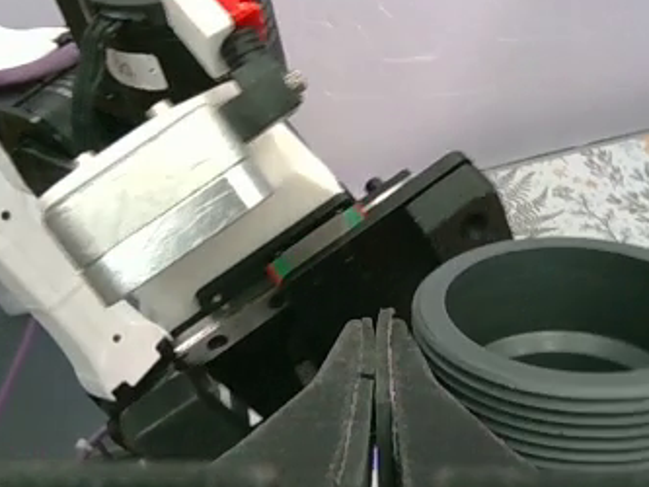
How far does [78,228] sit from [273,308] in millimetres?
69

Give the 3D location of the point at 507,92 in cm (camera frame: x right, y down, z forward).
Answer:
(21.7, -17.9, 89.0)

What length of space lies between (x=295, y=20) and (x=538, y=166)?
0.333 metres

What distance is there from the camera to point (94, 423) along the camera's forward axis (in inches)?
29.98

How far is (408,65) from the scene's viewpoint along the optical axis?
2.776 feet

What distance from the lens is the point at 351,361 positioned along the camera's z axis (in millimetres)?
116

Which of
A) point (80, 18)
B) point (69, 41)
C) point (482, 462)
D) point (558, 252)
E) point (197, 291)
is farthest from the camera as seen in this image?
point (69, 41)

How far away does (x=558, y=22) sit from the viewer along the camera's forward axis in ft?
2.731

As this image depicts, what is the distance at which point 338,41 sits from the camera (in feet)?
2.668

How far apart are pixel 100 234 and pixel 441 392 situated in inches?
3.20

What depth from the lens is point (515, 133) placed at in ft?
3.066

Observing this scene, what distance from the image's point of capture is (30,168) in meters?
0.325

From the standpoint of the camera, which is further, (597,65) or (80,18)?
(597,65)

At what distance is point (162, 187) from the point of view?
0.504ft

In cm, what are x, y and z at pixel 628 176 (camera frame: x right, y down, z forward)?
(34.9, -7.7, 85.3)

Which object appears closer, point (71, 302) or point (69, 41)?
point (69, 41)

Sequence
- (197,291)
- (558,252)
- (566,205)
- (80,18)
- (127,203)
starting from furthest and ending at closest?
(566,205)
(80,18)
(197,291)
(558,252)
(127,203)

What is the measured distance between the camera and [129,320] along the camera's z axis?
586 mm

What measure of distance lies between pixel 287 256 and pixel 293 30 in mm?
636

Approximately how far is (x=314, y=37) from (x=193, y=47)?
0.659m

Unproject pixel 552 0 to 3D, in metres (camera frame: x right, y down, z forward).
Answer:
(0.248, -0.265, 0.814)

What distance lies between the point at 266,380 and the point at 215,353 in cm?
2.6

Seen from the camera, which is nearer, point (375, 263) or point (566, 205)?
point (375, 263)
